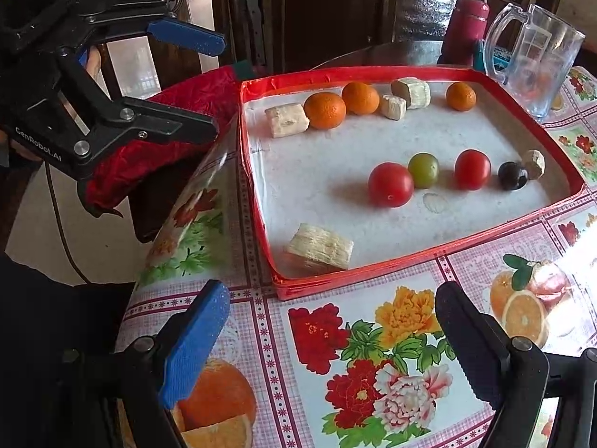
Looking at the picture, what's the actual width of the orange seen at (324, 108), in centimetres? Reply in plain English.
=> Best guess: 3.5 cm.
